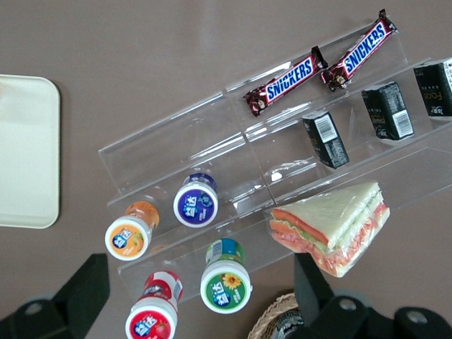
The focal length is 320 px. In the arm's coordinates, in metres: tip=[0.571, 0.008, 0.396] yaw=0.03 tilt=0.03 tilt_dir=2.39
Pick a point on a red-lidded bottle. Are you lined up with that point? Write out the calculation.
Red-lidded bottle: at (152, 317)
Going straight down, the gripper lands at: (224, 152)
Gap right in the picture ~ -0.078 m
Gap up in the picture ~ -0.152 m
Picture right, in the arm's axes = (cos(yaw), sin(yaw)) = (cos(0.03), sin(0.03)) = (1.000, 0.030)
Picture up, in the arm's axes = (-sin(yaw), cos(yaw)) = (-0.030, 1.000)
Move = gap right * picture right + gap up * picture up = -0.078 * (1.000, 0.030) + (-0.152) * (-0.030, 1.000) = (-0.073, -0.154) m
Goal = tip + move = (0.571, 0.008) + (-0.073, -0.154) = (0.498, -0.146) m
Distance to move = sqrt((-0.073)**2 + (-0.154)**2) = 0.170 m
Lined up (within 0.02 m)? 0.170 >= 0.02, so no
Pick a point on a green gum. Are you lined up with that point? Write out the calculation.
Green gum: at (224, 288)
Going straight down, the gripper lands at: (224, 152)
Gap right in the picture ~ 0.002 m
Gap up in the picture ~ -0.121 m
Picture right, in the arm's axes = (cos(yaw), sin(yaw)) = (cos(0.03), sin(0.03)) = (1.000, 0.030)
Picture up, in the arm's axes = (-sin(yaw), cos(yaw)) = (-0.030, 1.000)
Move = gap right * picture right + gap up * picture up = 0.002 * (1.000, 0.030) + (-0.121) * (-0.030, 1.000) = (0.006, -0.121) m
Goal = tip + move = (0.571, 0.008) + (0.006, -0.121) = (0.577, -0.113) m
Distance to move = sqrt(0.006**2 + (-0.121)**2) = 0.121 m
Lined up (within 0.02 m)? 0.121 >= 0.02, so no
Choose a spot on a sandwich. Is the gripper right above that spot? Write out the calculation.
Sandwich: at (331, 225)
Going straight down, the gripper lands at: (224, 152)
Gap right in the picture ~ 0.115 m
Gap up in the picture ~ -0.048 m
Picture right, in the arm's axes = (cos(yaw), sin(yaw)) = (cos(0.03), sin(0.03)) = (1.000, 0.030)
Picture up, in the arm's axes = (-sin(yaw), cos(yaw)) = (-0.030, 1.000)
Move = gap right * picture right + gap up * picture up = 0.115 * (1.000, 0.030) + (-0.048) * (-0.030, 1.000) = (0.116, -0.045) m
Goal = tip + move = (0.571, 0.008) + (0.116, -0.045) = (0.687, -0.037) m
Distance to move = sqrt(0.116**2 + (-0.045)**2) = 0.124 m
Lined up (within 0.02 m)? 0.124 >= 0.02, so no
